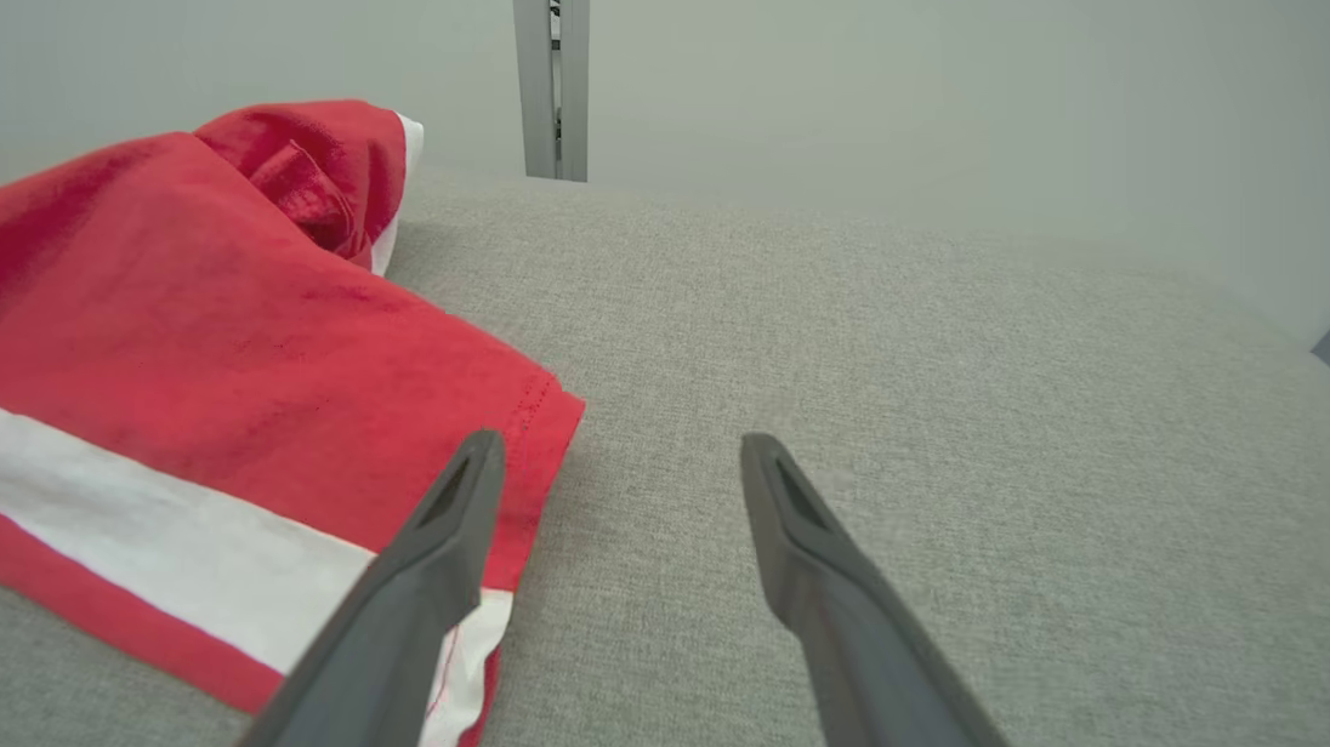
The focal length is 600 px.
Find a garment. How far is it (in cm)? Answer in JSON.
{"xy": [155, 405], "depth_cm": 18.7}
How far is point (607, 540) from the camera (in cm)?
18.7
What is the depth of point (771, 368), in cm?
25.0
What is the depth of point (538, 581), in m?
0.177
